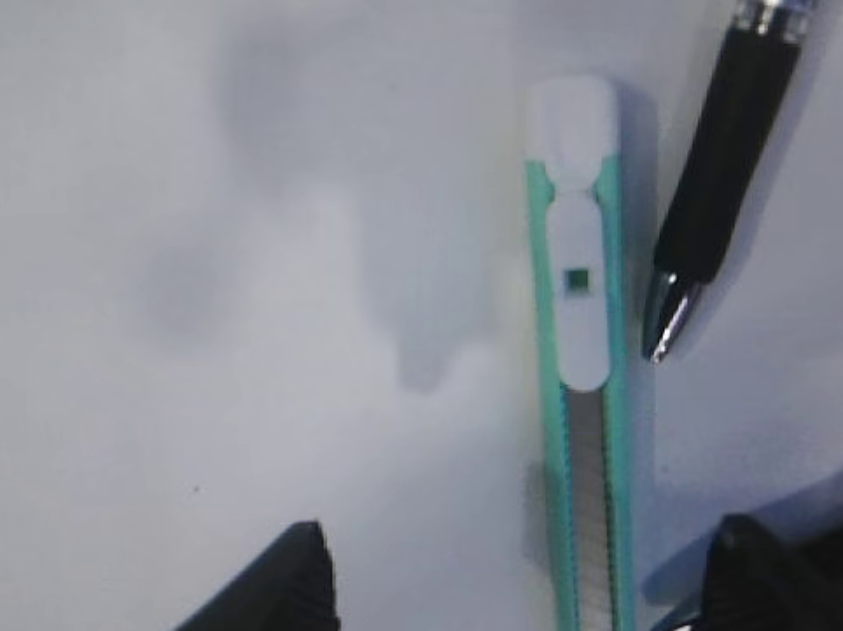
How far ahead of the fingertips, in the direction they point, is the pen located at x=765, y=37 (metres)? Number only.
0.040

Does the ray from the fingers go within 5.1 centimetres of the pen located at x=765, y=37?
No

